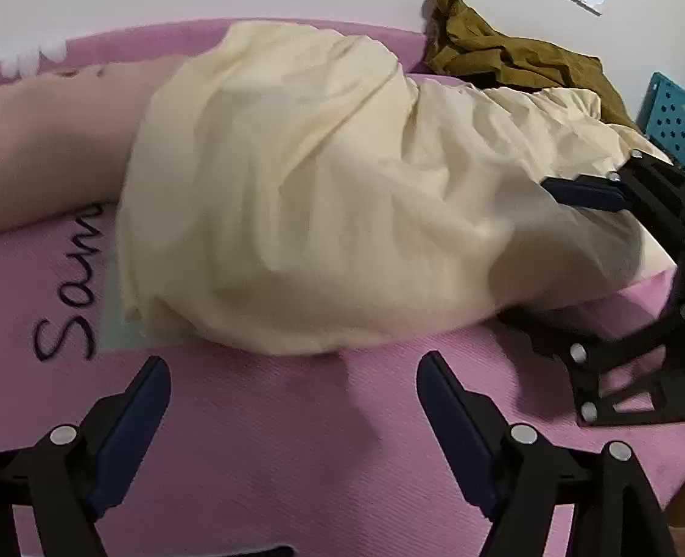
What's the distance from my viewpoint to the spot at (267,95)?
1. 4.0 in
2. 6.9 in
2

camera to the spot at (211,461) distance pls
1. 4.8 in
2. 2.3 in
1

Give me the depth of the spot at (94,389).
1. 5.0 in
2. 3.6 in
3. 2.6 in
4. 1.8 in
1

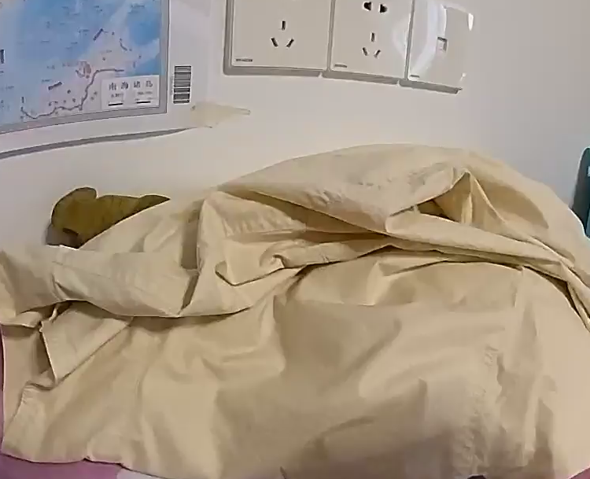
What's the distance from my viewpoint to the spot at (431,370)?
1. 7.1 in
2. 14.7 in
1

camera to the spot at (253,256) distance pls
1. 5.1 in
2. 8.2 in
2

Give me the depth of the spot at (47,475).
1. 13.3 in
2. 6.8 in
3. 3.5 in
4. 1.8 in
2

